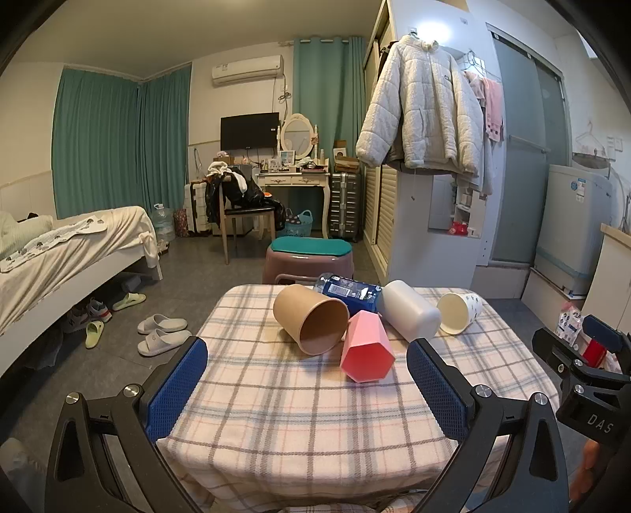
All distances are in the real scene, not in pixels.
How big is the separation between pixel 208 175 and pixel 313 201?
47.05 inches

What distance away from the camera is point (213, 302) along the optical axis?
141.3 cm

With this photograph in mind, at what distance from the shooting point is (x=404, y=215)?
1219 millimetres

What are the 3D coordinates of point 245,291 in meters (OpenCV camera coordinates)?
(-0.130, 0.044, 0.507)

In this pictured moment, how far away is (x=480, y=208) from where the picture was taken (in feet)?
4.001

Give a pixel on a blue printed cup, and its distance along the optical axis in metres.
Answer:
(349, 292), 0.385 metres

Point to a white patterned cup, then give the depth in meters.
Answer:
[460,312], 0.340 meters

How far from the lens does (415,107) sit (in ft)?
2.677

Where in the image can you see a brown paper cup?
[312, 318]

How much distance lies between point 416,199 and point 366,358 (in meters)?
1.149

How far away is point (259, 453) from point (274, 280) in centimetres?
71.0

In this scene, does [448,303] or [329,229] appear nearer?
[448,303]

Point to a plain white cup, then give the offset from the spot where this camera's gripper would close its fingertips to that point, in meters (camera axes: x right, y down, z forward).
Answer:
[410, 310], offset (0.156, 0.025, 0.205)

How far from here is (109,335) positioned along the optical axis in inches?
39.43

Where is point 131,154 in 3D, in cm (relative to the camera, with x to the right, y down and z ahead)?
(-259.2, -171.4, 260.6)

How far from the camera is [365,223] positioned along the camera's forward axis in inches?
100.10

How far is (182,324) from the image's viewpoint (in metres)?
1.140

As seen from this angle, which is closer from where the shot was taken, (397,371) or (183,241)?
(397,371)

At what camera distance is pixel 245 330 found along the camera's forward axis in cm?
38.5

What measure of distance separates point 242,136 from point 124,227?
188.5 centimetres

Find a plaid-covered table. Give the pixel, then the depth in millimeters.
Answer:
[276, 403], 256 millimeters

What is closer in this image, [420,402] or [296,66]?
[420,402]

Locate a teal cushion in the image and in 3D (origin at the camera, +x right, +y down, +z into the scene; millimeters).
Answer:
[310,246], at (15, -88, 908)
